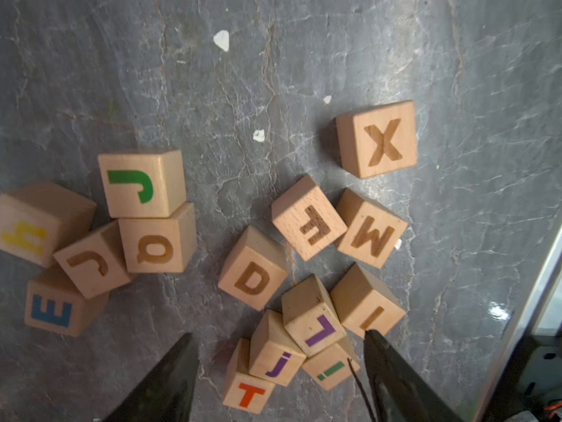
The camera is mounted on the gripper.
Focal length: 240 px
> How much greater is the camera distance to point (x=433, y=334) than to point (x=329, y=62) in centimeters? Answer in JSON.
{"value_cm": 6.4}
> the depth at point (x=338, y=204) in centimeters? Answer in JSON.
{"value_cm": 15.2}
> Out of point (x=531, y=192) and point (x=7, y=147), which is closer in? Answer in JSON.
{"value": "point (x=7, y=147)"}
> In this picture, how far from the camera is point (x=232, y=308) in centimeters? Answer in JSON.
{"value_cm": 17.5}
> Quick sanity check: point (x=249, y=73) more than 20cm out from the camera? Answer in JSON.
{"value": false}
